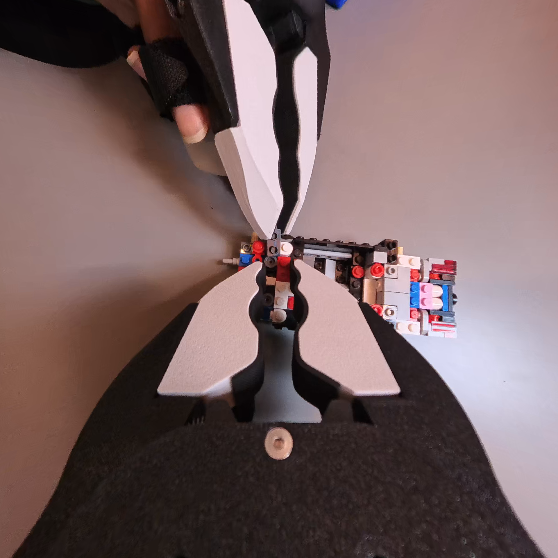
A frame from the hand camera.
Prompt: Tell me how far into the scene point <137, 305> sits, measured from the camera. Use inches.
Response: Roughly 6.1 inches.

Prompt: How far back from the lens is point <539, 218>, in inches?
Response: Roughly 6.9 inches.

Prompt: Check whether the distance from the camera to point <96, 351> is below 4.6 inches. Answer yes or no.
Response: No.

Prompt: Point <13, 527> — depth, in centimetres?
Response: Roughly 13.4 centimetres.

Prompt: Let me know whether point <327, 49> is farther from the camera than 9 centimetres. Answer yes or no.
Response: Yes.

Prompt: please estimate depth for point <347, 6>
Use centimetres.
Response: Roughly 19.3 centimetres.

